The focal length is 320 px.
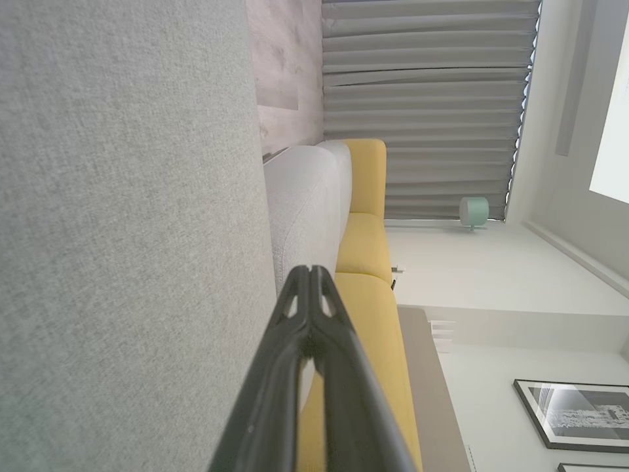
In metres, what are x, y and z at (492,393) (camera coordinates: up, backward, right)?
(-0.849, -1.687, 0.962)

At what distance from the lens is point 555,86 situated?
3.132 m

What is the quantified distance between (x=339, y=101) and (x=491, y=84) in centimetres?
152.3

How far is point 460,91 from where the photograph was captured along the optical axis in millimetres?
3303

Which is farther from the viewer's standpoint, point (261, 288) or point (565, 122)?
point (565, 122)

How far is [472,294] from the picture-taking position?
7.062 ft

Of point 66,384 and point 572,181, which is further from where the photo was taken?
point 572,181

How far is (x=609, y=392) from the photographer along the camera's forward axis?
1.634 m

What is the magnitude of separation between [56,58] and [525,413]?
209.0 centimetres

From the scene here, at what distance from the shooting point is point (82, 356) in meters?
0.115

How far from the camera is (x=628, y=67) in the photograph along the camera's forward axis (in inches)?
91.98

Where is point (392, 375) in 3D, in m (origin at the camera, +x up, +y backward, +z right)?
(-0.477, -1.070, 0.264)

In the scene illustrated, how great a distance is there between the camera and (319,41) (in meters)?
3.084

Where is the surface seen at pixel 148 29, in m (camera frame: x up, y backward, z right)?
(0.101, -0.154, -0.081)

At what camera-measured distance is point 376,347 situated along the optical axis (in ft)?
3.929

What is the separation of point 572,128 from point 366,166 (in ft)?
6.388

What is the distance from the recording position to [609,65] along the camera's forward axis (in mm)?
2530

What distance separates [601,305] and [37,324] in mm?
2695

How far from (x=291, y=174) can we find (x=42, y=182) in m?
0.923

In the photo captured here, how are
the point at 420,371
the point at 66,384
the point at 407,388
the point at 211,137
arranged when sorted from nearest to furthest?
1. the point at 66,384
2. the point at 211,137
3. the point at 407,388
4. the point at 420,371

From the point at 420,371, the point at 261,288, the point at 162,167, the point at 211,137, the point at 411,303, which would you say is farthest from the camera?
the point at 411,303

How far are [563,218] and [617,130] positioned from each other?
85.5cm

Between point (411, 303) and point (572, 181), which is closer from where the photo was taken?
point (411, 303)
